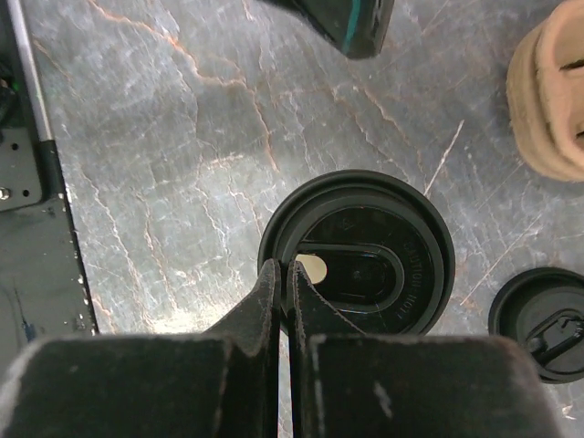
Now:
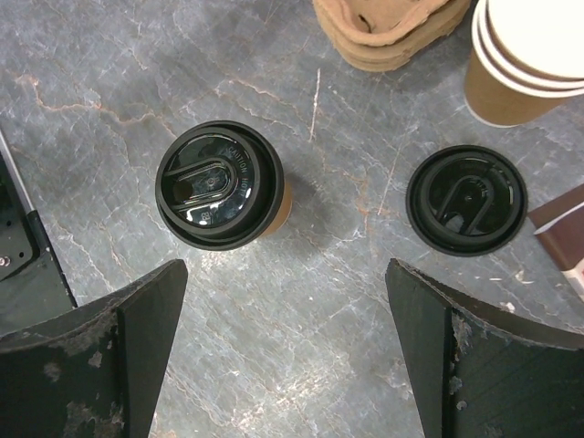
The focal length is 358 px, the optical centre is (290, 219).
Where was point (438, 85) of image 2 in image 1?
[578, 197]
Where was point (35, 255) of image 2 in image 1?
[43, 198]
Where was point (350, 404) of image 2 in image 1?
out of view
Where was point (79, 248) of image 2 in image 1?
[104, 210]
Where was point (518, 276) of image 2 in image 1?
[565, 409]
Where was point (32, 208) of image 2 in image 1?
[49, 136]
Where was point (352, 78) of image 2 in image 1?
[494, 149]
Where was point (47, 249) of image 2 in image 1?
[60, 196]
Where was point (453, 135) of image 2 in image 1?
[568, 256]
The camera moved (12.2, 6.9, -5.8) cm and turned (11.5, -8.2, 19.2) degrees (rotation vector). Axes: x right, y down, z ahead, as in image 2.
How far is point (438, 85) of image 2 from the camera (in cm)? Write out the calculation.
Match in image 1: (578, 197)
Lens distortion: small
Without the rotation = (578, 197) rotated by (-11.5, 8.2, -19.2) degrees = (651, 156)
Shift in x = 651 − 438 = 213 px
Pixels from centre = 651 − 290 = 361 px
Depth = (focal length × move right − pixels from centre × move ahead) ÷ shift = (358 × 12.2 − 361 × (-5.8)) ÷ 213 = (4367.6 − (-2093.8)) ÷ 213 = 6461.4 ÷ 213 = 30.3 cm
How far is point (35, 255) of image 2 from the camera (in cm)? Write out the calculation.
Match in image 1: (43, 198)
Lens distortion: small
Without the rotation = (43, 198) rotated by (-11.5, 8.2, -19.2) degrees = (124, 338)
Shift in x = 124 − 35 = 89 px
Pixels from centre = 124 − 290 = -166 px
Depth = (focal length × move right − pixels from centre × move ahead) ÷ shift = (358 × 12.2 − (-166) × (-5.8)) ÷ 89 = (4367.6 − 962.8) ÷ 89 = 3404.8 ÷ 89 = 38.3 cm
